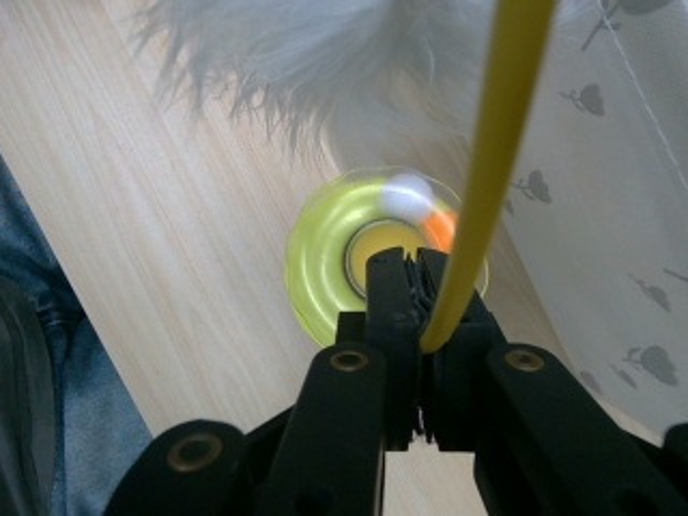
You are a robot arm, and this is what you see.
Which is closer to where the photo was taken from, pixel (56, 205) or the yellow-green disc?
yellow-green disc
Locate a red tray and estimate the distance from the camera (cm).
No red tray visible.
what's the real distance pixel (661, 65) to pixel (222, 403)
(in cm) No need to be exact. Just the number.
30
